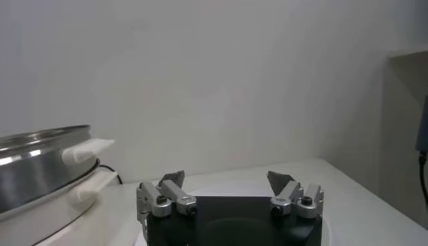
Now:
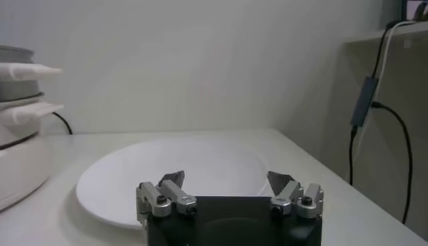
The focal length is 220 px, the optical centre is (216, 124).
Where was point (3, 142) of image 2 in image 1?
[69, 221]
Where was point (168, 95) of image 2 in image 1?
[207, 138]
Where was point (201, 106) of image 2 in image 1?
[242, 145]
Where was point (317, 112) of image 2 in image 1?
[369, 136]
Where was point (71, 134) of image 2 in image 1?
[121, 183]
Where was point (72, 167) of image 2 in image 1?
[127, 225]
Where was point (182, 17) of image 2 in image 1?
[214, 62]
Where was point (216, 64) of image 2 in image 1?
[252, 102]
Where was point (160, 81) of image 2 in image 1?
[199, 126]
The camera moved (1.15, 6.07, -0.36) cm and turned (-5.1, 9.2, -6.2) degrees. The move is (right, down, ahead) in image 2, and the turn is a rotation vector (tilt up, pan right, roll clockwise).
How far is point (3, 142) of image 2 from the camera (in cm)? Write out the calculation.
In image 1: (69, 221)
Lens distortion: small
With the camera's turn undone = (69, 221) rotated by (5.1, -9.2, 6.2) degrees = (8, 190)
Parallax in y = 190 - 142 = 48 px
Pixels from centre = 190 - 124 = 66 px
Depth = (focal length * move down - pixels from centre * move ahead) / parallax = (220 * 6.07 - 66 * (-0.36)) / 48 = (1335.4 - (-23.76)) / 48 = 1359.16 / 48 = 28.3 cm
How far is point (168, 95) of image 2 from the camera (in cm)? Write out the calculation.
In image 1: (207, 138)
Lens distortion: small
With the camera's turn undone = (207, 138) rotated by (5.1, -9.2, 6.2) degrees = (171, 115)
Parallax in y = 115 - 95 = 20 px
Pixels from centre = 115 - 124 = -9 px
Depth = (focal length * move down - pixels from centre * move ahead) / parallax = (220 * 6.07 - (-9) * (-0.36)) / 20 = (1335.4 - 3.24) / 20 = 1332.16 / 20 = 66.6 cm
